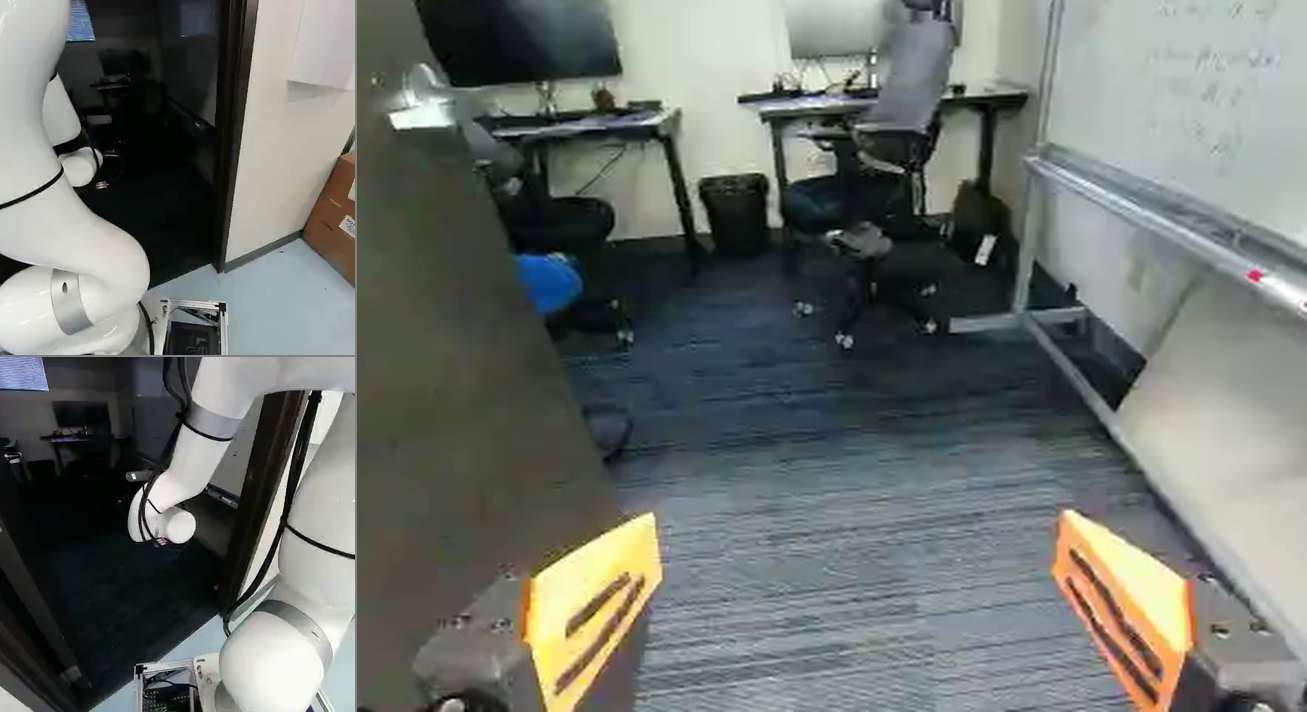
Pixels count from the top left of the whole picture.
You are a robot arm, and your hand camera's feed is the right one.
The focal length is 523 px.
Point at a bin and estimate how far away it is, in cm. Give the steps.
Position in the image: (735, 213)
Opposite edges: (708, 216), (766, 216)
Apparent span = 766 − 708 = 58 px
Actual span ≈ 30.6 cm
Depth = focal length × actual span / apparent span = 523 × 30.6 / 58 = 275.9 cm
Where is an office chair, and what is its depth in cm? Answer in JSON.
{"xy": [895, 104], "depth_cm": 189.9}
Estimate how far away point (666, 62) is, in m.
2.584
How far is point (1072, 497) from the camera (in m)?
1.382
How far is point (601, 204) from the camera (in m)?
2.037
